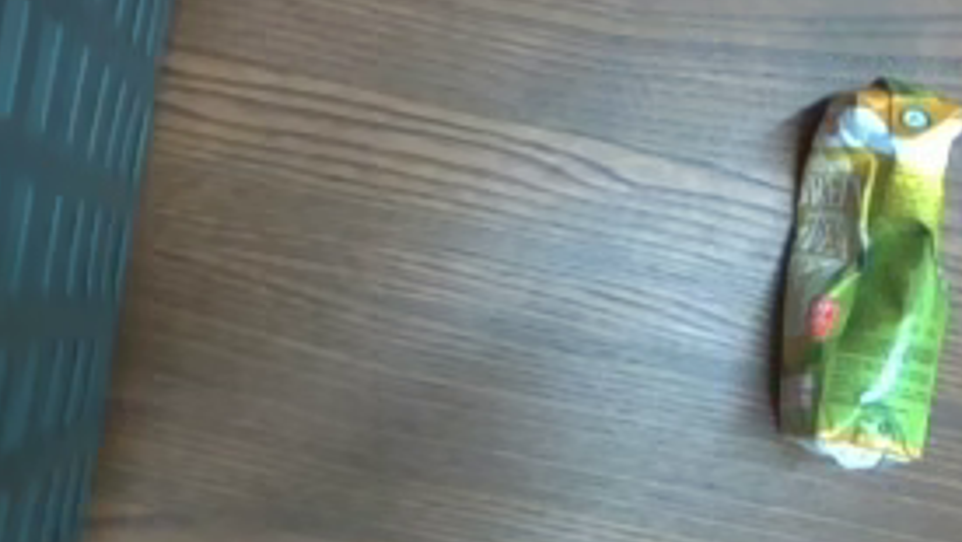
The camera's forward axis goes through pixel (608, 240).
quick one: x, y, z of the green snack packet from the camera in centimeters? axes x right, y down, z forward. [8.7, 1.7, 39.0]
